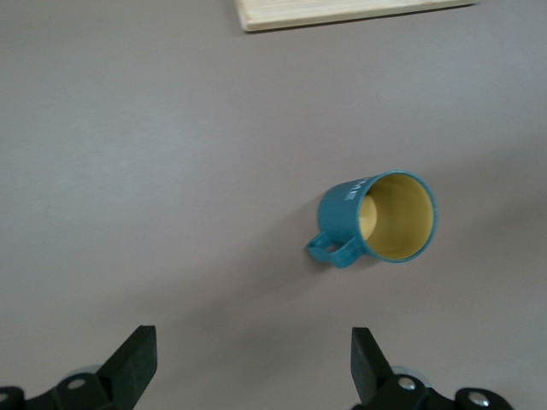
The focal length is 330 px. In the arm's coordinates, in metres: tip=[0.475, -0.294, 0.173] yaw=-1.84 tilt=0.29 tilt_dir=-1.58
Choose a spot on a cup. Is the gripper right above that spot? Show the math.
Cup: pixel (380, 217)
Going straight down, the gripper lands at: (218, 267)
Gap right in the image ≈ 0.176 m
Gap up in the image ≈ 0.047 m
Image right, in the arm's axes = (cos(yaw), sin(yaw)) = (cos(-1.84), sin(-1.84)) = (-0.266, -0.964)
Image up, in the arm's axes = (-sin(yaw), cos(yaw)) = (0.964, -0.266)
Move = gap right × image right + gap up × image up = 0.176 × (-0.266, -0.964) + 0.047 × (0.964, -0.266) = (-0.002, -0.182) m
New position = tip + move = (0.475, -0.294) + (-0.002, -0.182) = (0.473, -0.476) m
Length of the move = √((-0.002)² + (-0.182)²) = 0.182 m
Lined up (within 0.02 m)? 0.182 ≥ 0.02, so no
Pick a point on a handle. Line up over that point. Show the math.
Handle: pixel (350, 251)
Going straight down, the gripper lands at: (218, 267)
Gap right in the image ≈ 0.109 m
Gap up in the image ≈ 0.021 m
Image right, in the arm's axes = (cos(yaw), sin(yaw)) = (cos(-1.84), sin(-1.84)) = (-0.266, -0.964)
Image up, in the arm's axes = (-sin(yaw), cos(yaw)) = (0.964, -0.266)
Move = gap right × image right + gap up × image up = 0.109 × (-0.266, -0.964) + 0.021 × (0.964, -0.266) = (-0.009, -0.111) m
New position = tip + move = (0.475, -0.294) + (-0.009, -0.111) = (0.466, -0.405) m
Length of the move = √((-0.009)² + (-0.111)²) = 0.111 m
Lined up before moving (within 0.02 m)? 0.111 ≥ 0.02, so no
